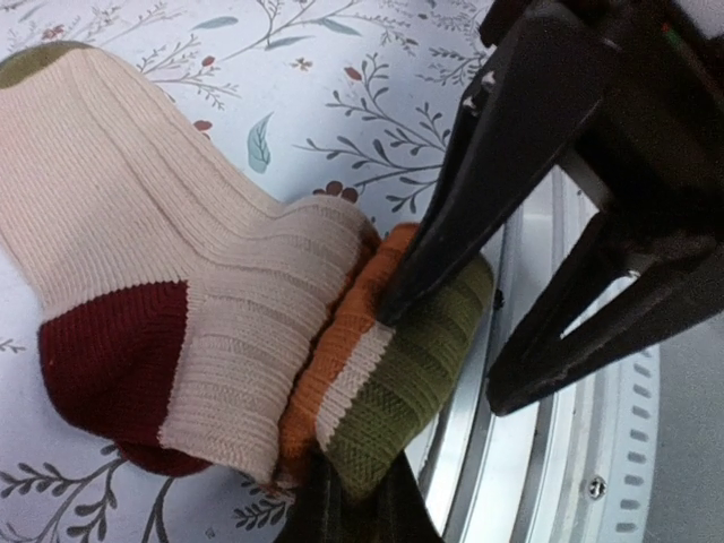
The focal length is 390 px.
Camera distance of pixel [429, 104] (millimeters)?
Somewhere near 181mm.
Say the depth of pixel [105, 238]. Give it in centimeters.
The camera is 9.9cm from pixel [105, 238].
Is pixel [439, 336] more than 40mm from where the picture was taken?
yep
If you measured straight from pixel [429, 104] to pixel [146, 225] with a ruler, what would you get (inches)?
5.7in
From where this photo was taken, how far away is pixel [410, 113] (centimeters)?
Somewhere near 17.3cm.
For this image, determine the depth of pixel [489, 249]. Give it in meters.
Close to 0.154m.
